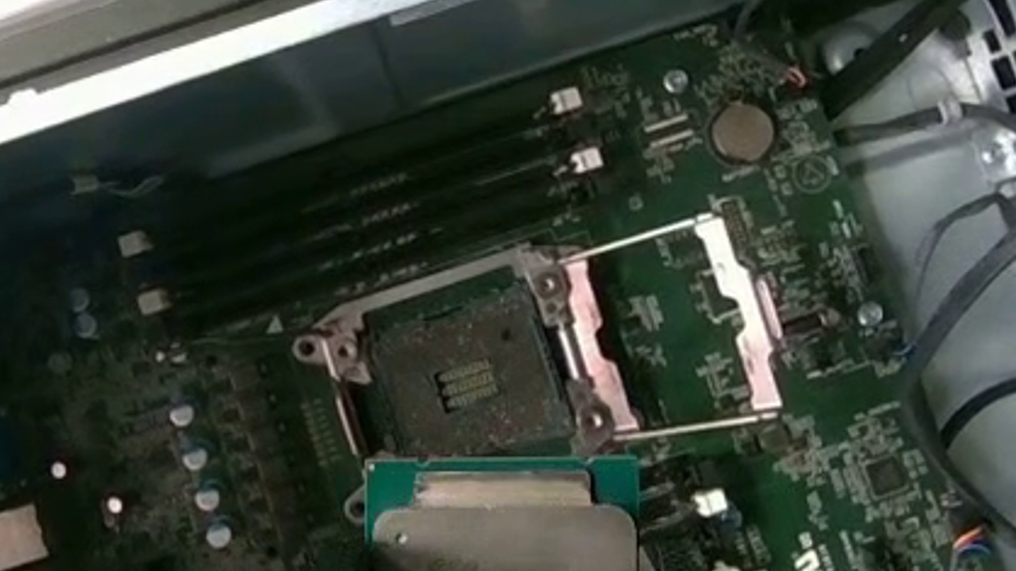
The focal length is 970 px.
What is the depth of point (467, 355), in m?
0.319
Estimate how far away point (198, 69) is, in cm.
18.1
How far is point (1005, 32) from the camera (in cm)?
31.7
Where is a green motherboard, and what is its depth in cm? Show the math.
Position in the image: (147, 402)
Edge pixels: (52, 555), (900, 329)
Size in the image = sqrt((900 - 52)^2 + (555 - 329)^2) = 878 px
Physical size: about 28.6 cm
Distance from the camera = focal length * physical size / size in the image = 970 * 28.6 / 878 = 31.6 cm
